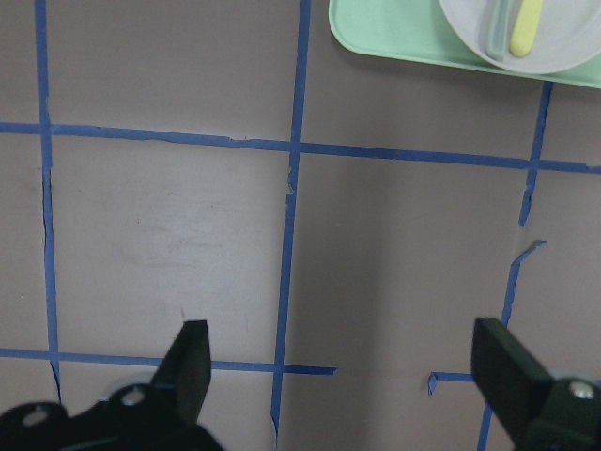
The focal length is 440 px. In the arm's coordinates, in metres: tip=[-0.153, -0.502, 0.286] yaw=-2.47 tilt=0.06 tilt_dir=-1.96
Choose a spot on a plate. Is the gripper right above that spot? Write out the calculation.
Plate: pixel (568, 37)
Going straight down, the gripper lands at: (311, 212)
Gap right in the picture: about 0.242 m
Gap up in the picture: about 0.163 m
Picture right, in the arm's axes = (cos(yaw), sin(yaw)) = (cos(-2.47), sin(-2.47)) = (-0.783, -0.622)
Picture up, in the arm's axes = (-sin(yaw), cos(yaw)) = (0.622, -0.783)
Move = gap right * picture right + gap up * picture up = 0.242 * (-0.783, -0.622) + 0.163 * (0.622, -0.783) = (-0.088, -0.278) m
New position = tip + move = (-0.153, -0.502) + (-0.088, -0.278) = (-0.241, -0.780) m
Length of the move = sqrt((-0.088)^2 + (-0.278)^2) = 0.292 m
Lined up (within 0.02 m)? 0.292 >= 0.02, so no
